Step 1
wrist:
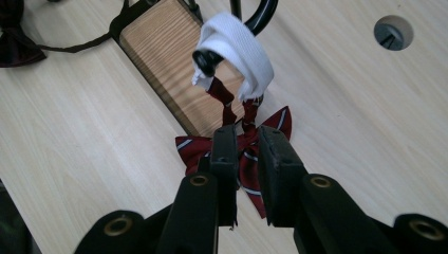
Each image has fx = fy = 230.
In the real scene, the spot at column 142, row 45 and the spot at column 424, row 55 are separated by 363 millimetres, point to point.
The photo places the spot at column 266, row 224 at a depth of 272 millimetres.
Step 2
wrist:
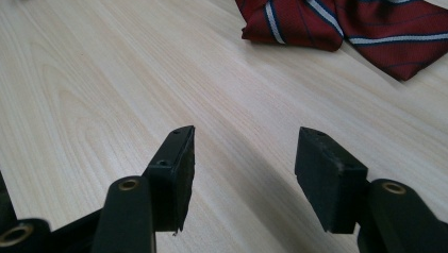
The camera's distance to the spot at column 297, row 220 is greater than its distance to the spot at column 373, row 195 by 62 millimetres.
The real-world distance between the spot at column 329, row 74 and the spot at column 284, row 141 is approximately 55 millimetres.
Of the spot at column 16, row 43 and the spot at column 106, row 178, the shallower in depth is the spot at column 106, row 178.
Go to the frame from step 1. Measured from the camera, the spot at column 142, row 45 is 300 millimetres away.
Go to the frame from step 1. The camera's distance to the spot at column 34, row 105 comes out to 306 millimetres.
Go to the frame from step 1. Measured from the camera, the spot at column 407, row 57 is 290 millimetres away.
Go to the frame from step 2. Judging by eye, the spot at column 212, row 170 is 144 millimetres from the camera.
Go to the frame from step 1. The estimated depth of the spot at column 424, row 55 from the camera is 289 millimetres.
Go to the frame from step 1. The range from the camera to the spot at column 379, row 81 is 288 millimetres.
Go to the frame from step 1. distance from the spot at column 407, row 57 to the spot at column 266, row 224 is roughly 275 millimetres
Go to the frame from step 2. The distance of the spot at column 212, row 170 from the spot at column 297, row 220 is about 56 millimetres.
